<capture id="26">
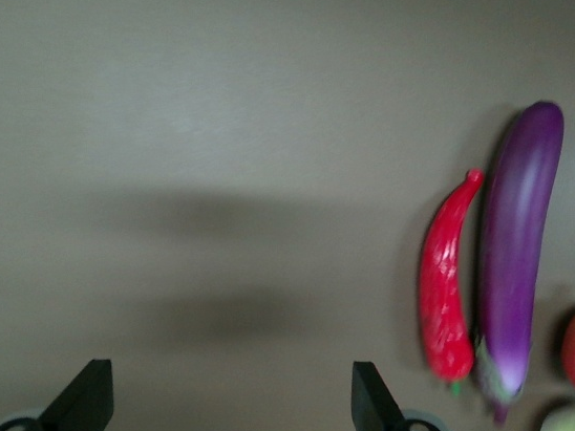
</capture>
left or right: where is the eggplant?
right
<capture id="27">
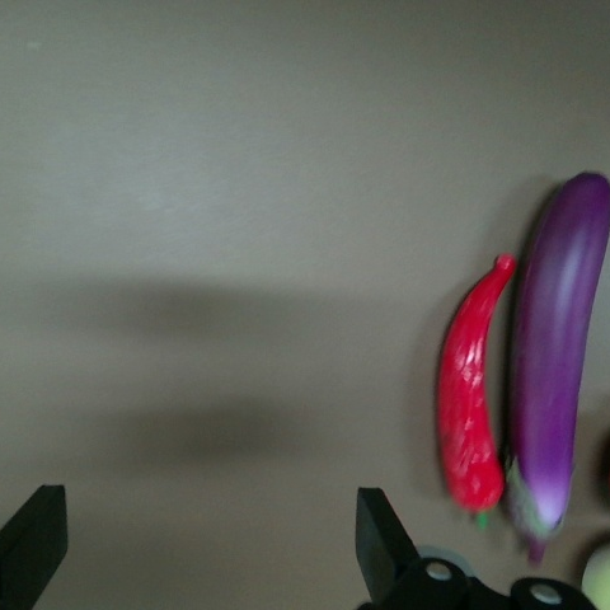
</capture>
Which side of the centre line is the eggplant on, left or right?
right
